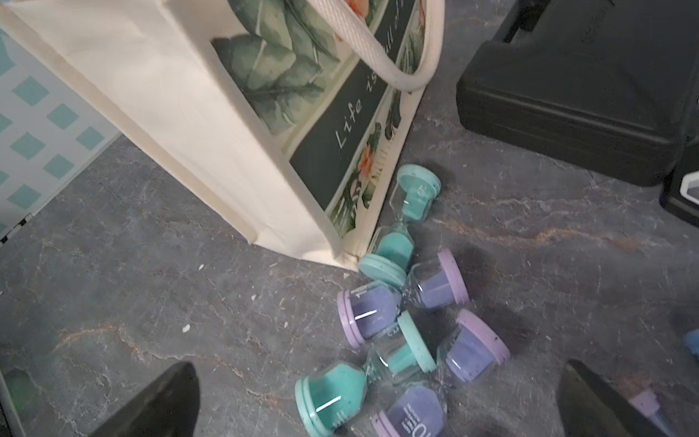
Let me know the depth of the spot at pixel (81, 36).
Options: 10 centimetres | 20 centimetres | 14 centimetres | 7 centimetres
-> 20 centimetres
Which is closest to the camera between the spot at pixel (519, 306) and the spot at pixel (117, 284)?
Options: the spot at pixel (117, 284) | the spot at pixel (519, 306)
-> the spot at pixel (519, 306)
Is the spot at pixel (257, 9) farther from the camera than the spot at pixel (69, 358)?
Options: No | Yes
-> No
